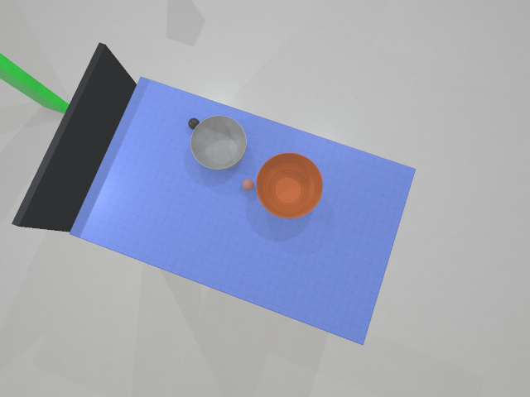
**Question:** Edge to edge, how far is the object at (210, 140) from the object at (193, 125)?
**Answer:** 17 millimeters

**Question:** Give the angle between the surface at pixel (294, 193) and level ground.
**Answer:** 0°

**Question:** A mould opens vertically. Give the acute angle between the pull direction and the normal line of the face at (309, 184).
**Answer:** 43°

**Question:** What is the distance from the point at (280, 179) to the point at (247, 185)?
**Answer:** 103 millimeters

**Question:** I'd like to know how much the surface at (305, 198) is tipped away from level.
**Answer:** 40°

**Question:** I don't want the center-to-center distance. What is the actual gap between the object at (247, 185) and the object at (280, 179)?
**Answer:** 26 millimeters

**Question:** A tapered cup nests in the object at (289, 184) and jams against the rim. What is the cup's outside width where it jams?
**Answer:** 180 millimeters

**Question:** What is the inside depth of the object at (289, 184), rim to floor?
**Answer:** 74 millimeters

